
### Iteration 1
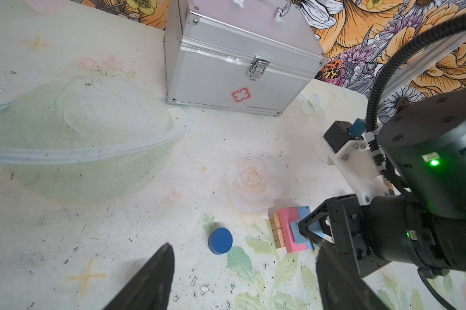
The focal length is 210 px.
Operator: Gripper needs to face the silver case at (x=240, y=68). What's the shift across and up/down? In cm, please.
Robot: Left: 0.6 centimeters, then up: 3.6 centimeters.

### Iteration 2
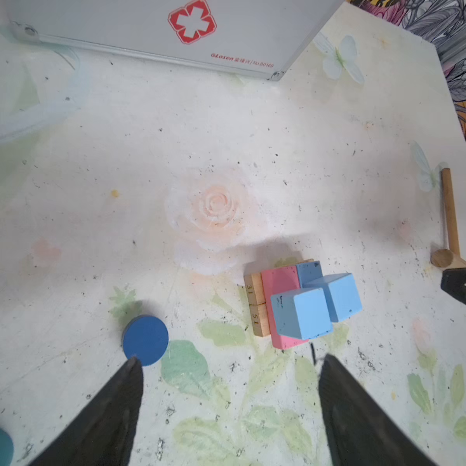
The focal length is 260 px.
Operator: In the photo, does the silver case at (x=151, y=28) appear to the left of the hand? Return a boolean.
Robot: True

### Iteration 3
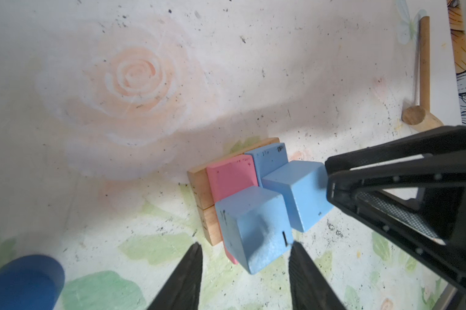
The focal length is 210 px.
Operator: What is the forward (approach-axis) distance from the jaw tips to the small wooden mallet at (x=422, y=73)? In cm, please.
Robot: 25.9 centimeters.

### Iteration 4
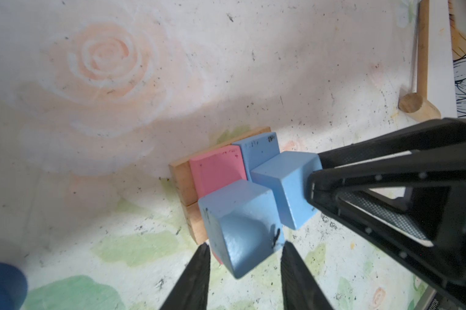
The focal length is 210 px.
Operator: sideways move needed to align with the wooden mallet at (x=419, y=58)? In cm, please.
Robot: Right: 26.1 centimeters.
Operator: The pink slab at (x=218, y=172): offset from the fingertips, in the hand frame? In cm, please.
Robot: Left: 1.5 centimeters, then up: 1.9 centimeters, then forward: 3.6 centimeters.
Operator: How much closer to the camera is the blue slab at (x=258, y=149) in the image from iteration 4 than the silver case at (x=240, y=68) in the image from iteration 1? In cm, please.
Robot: 19.9 centimeters.
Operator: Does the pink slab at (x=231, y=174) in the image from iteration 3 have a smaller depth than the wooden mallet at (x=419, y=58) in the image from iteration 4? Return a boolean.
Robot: True
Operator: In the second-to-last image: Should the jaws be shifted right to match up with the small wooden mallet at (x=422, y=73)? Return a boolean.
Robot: True
